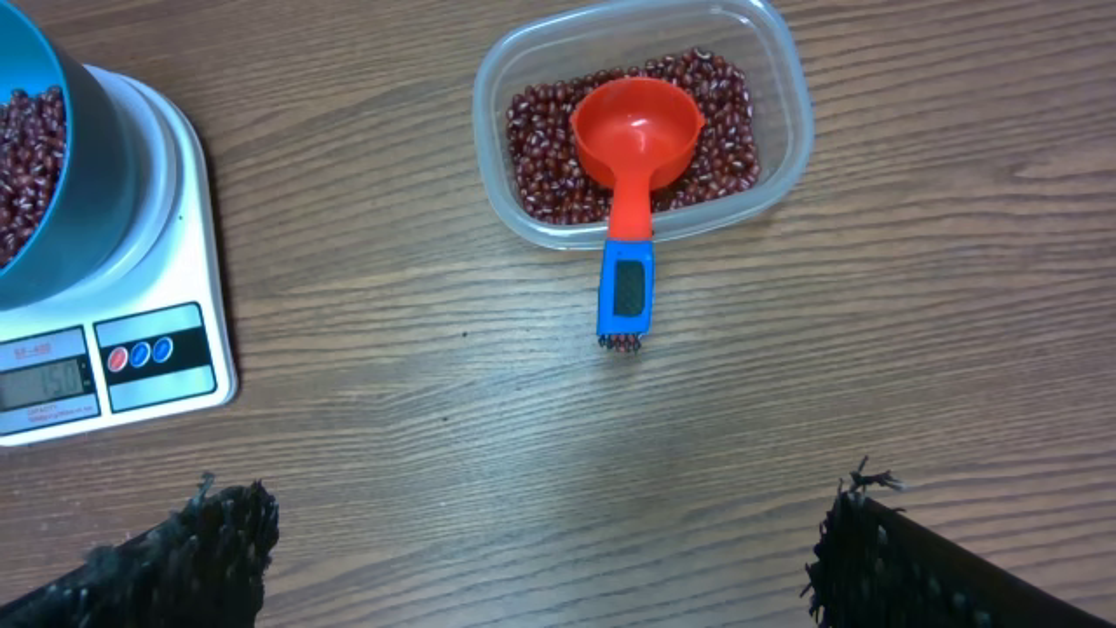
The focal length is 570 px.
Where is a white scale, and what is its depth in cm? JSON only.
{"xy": [114, 349], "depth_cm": 33.3}
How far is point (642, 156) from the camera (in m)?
0.312
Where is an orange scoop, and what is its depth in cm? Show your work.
Pixel: (637, 119)
Edge pixels: (573, 126), (675, 178)
Span in the image = sqrt((675 - 573)^2 + (178 - 126)^2) = 114 px
Real span: about 6.1 cm
Distance = focal length * real span / span in the image = 570 * 6.1 / 114 = 30.5 cm
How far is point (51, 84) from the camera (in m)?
0.326
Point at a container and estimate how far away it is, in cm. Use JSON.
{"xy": [586, 40], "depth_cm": 29.2}
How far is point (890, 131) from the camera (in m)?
0.335
